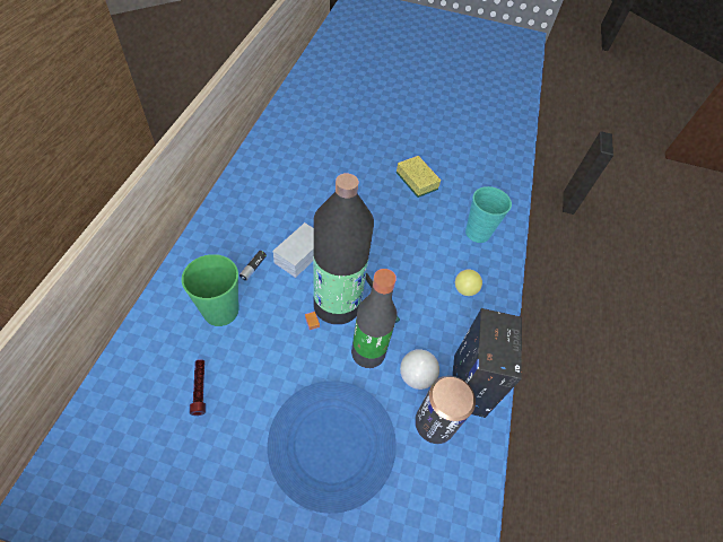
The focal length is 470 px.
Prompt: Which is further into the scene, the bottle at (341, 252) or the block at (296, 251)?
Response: the block

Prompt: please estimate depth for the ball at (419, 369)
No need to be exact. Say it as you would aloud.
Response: seventy-five centimetres

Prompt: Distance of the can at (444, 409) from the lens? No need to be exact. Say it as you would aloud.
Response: sixty-five centimetres

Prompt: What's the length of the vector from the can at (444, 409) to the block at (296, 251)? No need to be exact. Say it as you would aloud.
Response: forty centimetres

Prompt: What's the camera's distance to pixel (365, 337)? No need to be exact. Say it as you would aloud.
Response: seventy-two centimetres

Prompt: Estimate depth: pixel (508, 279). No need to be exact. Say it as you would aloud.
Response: ninety-four centimetres

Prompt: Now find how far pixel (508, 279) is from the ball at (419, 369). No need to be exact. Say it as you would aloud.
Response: thirty-one centimetres

